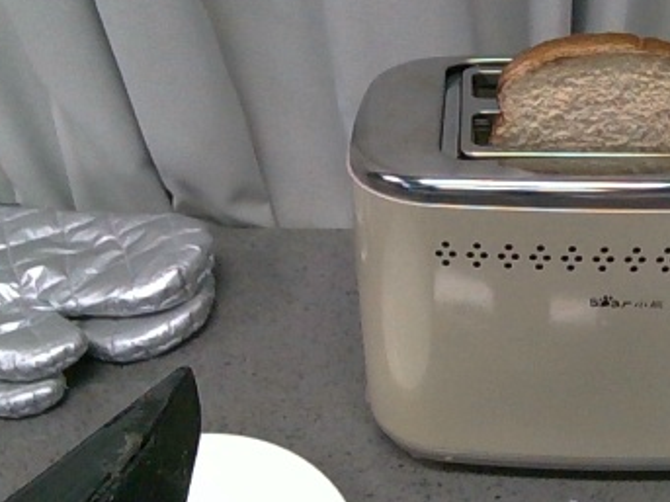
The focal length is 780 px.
Prompt: I want to know how far the point at x=542, y=122 is from the camera. Answer in inches. A rough figure will do. Leave out the unit.
Response: 13

Prompt: distance from camera to the point at x=209, y=221, in inches? A rough figure will do. Leave out the unit.
Response: 26

Prompt: is the camera less than 30 inches away from the point at x=454, y=334
True or false?
Response: true

